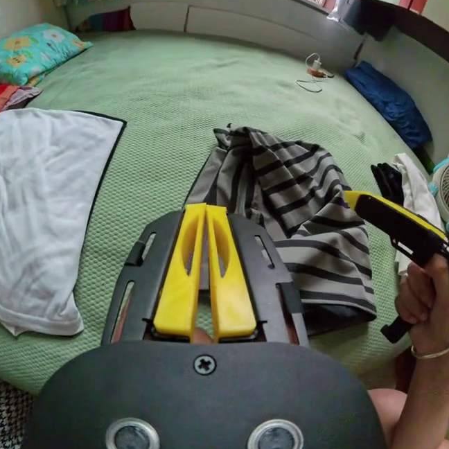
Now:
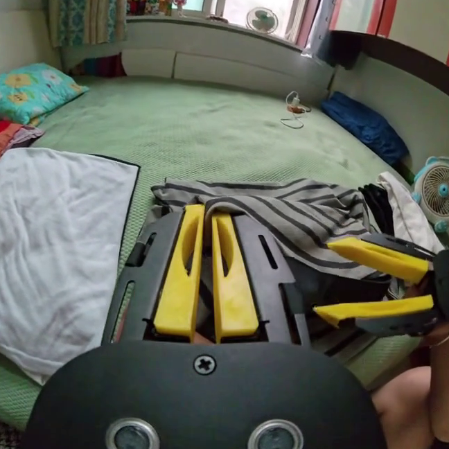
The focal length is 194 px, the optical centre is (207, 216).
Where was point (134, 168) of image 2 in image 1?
[119, 124]
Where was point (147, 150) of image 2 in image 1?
[138, 104]
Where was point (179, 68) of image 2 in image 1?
[192, 21]
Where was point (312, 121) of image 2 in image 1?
[333, 87]
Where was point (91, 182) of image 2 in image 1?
[71, 139]
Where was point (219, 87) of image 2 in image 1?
[235, 43]
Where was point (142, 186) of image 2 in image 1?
[125, 142]
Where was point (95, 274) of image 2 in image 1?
[63, 232]
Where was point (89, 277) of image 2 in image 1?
[57, 235]
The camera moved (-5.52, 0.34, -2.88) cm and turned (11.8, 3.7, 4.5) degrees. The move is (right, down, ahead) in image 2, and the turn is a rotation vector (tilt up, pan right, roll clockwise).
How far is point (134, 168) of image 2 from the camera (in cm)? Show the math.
Match in image 1: (119, 124)
Lens distortion: too large to triangulate
Depth by eye ≈ 37.3 cm
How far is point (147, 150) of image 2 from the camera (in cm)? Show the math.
Match in image 1: (138, 104)
Lens distortion: too large to triangulate
Depth by eye ≈ 45.7 cm
